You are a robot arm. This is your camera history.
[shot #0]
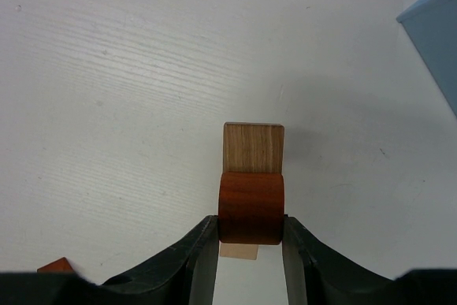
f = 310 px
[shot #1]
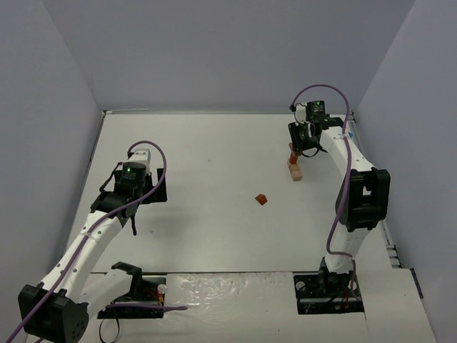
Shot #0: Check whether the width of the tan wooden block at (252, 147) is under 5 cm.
Yes.

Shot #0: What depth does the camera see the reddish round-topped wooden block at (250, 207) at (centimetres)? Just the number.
14.3

